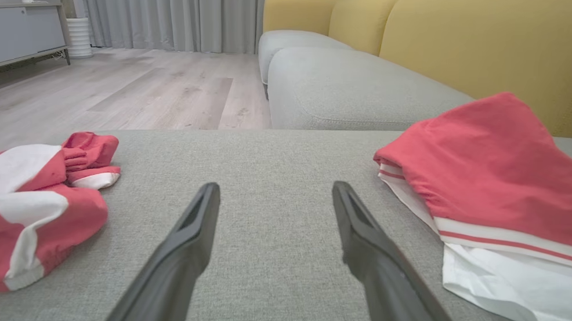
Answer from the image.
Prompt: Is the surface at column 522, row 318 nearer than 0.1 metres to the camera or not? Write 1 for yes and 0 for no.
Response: 0

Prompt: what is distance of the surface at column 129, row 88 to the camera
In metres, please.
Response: 1.912 metres

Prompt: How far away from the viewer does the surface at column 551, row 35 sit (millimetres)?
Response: 685 millimetres

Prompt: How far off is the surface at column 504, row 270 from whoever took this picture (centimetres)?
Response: 19.7 centimetres

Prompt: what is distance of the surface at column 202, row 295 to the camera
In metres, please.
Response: 0.180 metres

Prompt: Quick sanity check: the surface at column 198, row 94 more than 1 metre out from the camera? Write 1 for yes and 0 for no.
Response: 1

